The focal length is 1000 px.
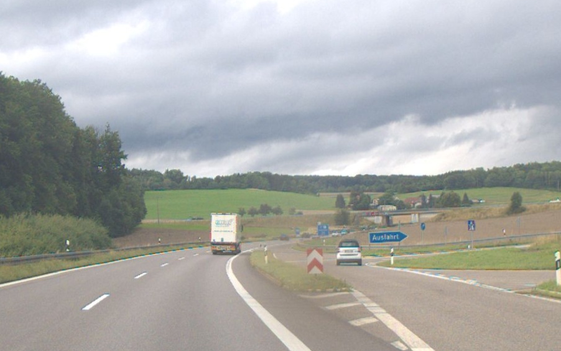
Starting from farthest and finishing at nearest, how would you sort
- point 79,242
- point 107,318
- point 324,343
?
1. point 79,242
2. point 107,318
3. point 324,343

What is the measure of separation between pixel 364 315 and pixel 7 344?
8.65m

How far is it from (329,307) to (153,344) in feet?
29.2

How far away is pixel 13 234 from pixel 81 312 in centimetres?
3560

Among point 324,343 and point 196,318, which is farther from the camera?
point 196,318

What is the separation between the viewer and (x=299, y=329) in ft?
58.0

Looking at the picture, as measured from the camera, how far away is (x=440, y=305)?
77.3ft

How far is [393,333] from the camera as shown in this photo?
16924 millimetres

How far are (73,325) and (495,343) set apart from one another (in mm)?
7337

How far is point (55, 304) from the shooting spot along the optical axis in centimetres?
2303

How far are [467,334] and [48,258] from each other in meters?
33.2

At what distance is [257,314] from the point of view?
21019 millimetres

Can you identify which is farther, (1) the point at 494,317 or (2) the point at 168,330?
(1) the point at 494,317

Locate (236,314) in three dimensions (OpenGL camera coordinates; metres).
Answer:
(-0.91, -2.78, -20.92)

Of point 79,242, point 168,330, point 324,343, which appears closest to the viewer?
point 324,343

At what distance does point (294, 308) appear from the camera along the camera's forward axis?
2313 cm

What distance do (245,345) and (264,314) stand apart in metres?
6.17

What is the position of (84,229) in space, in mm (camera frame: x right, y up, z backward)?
(-14057, -3694, -71239)

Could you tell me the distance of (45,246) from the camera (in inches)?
2175

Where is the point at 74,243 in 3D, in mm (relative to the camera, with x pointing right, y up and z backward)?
(-12764, -3968, -61273)

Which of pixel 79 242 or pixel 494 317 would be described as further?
pixel 79 242

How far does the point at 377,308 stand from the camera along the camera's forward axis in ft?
74.6

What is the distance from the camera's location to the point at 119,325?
1764cm
